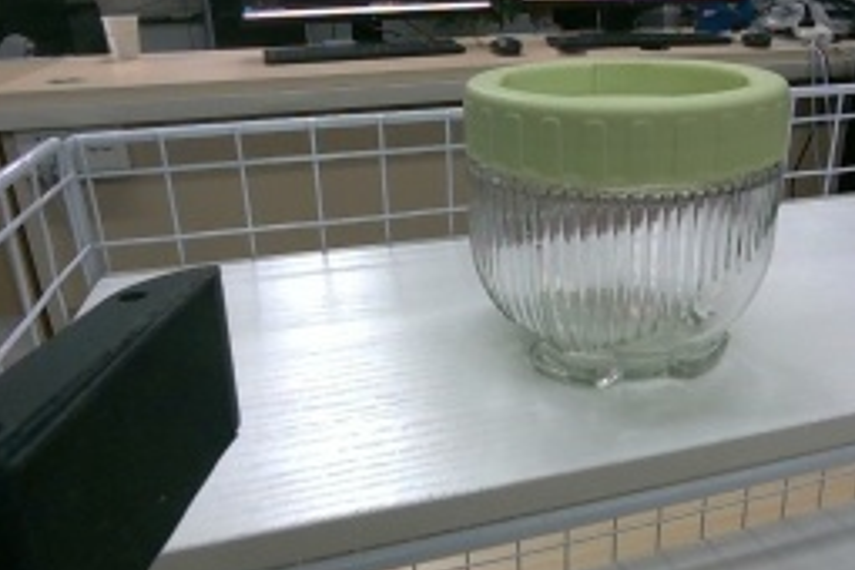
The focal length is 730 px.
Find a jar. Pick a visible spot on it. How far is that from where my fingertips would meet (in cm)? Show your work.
Where the fingertips would meet: pixel (584, 283), depth ≈ 11.4 cm
Jar: pixel (625, 226), depth ≈ 15.7 cm
Ahead = object depth − fingertip depth = 15.7 − 11.4 = 4.3 cm
Right of the fingertips ≈ 1.2 cm
Down from the fingertips ≈ -0.9 cm
Total distance = √(ahead² + right² + down²) = √(4.3² + 1.2² + (-0.9)²) = 4.6 cm
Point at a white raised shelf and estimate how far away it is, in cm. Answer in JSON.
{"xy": [316, 387], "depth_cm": 18.6}
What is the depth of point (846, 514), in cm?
40.7
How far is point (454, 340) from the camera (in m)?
0.208
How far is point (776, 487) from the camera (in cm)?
43.5
